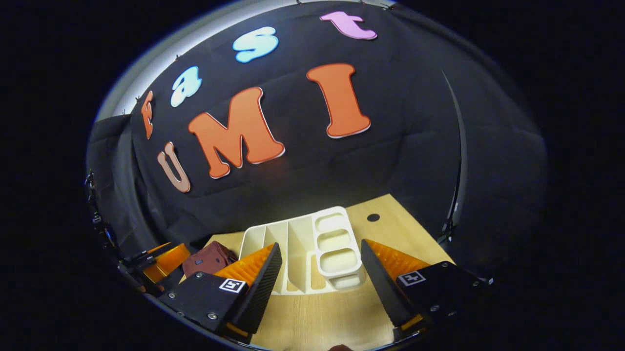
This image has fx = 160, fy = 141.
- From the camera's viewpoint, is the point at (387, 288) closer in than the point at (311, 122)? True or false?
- true
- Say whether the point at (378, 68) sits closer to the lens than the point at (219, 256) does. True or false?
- true
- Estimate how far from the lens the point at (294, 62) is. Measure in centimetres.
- around 37.8 centimetres
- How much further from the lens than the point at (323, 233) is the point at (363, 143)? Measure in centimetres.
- around 14.4 centimetres
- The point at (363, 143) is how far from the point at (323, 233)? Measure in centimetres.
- around 37.7 centimetres
